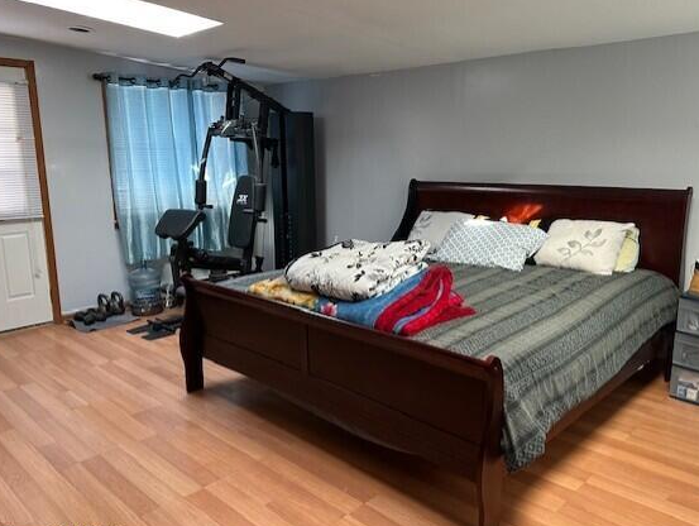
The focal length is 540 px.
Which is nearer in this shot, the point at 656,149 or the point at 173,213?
the point at 656,149

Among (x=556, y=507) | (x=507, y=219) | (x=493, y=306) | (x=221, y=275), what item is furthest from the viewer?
(x=221, y=275)

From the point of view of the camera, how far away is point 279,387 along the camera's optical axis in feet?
8.69

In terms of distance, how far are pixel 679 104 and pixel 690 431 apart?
1879 millimetres

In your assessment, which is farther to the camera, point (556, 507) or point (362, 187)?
point (362, 187)

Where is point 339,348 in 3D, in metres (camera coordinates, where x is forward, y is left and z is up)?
(2.33, 0.04, -0.37)

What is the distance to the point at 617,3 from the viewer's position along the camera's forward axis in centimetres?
257

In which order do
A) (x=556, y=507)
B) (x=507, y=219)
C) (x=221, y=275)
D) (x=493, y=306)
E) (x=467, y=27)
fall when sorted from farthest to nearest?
(x=221, y=275) → (x=507, y=219) → (x=467, y=27) → (x=493, y=306) → (x=556, y=507)

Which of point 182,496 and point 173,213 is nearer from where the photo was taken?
point 182,496

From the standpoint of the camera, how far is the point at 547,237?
138 inches

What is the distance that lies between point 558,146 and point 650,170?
2.02ft

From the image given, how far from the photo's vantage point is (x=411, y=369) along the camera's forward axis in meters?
2.05

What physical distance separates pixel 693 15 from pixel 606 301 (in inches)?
60.8

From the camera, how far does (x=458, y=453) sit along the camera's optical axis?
75.6 inches

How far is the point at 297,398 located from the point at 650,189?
8.26 feet

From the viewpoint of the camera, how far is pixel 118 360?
3.69 meters

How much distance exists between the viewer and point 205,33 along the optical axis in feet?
10.9

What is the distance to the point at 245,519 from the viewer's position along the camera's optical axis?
2.07 m

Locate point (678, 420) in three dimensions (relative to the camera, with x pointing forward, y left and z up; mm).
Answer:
(2798, -1704, -816)

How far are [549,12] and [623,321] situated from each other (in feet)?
5.26

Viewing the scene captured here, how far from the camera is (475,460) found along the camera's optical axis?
6.09ft

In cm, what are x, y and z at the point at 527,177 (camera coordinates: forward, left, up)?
(392, -130, 62)

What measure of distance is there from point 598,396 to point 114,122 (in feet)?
13.7
